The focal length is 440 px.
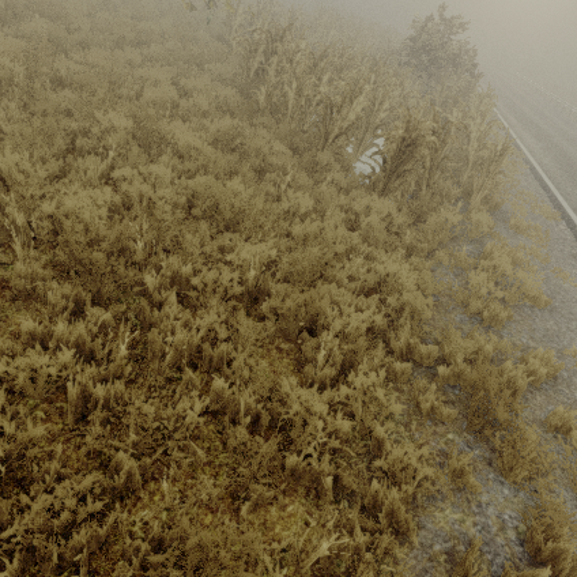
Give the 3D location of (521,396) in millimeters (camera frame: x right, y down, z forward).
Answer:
(2501, 1139, 4573)

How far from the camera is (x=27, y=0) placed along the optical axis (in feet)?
35.2

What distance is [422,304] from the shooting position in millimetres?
4812

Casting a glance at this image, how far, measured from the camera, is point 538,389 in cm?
472

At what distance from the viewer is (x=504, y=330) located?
17.9 ft

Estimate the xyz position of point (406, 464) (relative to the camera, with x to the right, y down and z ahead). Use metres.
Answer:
(0.91, 1.31, 3.40)

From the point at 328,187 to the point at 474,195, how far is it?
377 cm

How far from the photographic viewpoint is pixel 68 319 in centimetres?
405

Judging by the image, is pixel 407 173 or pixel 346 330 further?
pixel 407 173

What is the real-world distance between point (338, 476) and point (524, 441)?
1519 millimetres

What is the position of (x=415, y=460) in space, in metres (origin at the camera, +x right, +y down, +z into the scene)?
(0.95, 1.25, 3.30)

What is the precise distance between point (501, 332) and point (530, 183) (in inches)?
326

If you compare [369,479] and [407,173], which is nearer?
[369,479]

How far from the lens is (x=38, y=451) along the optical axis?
3062 mm

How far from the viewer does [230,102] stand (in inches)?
361

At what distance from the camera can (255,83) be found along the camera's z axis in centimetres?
1017

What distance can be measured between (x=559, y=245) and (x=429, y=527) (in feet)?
23.7

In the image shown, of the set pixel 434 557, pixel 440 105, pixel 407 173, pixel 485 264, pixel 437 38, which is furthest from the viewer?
pixel 437 38

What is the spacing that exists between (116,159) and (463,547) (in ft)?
19.3

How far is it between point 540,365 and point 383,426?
2017 mm

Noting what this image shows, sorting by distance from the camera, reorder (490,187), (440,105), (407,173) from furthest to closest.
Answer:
(440,105) → (490,187) → (407,173)

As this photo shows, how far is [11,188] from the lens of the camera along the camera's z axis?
4.81 meters

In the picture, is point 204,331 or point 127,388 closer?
point 127,388
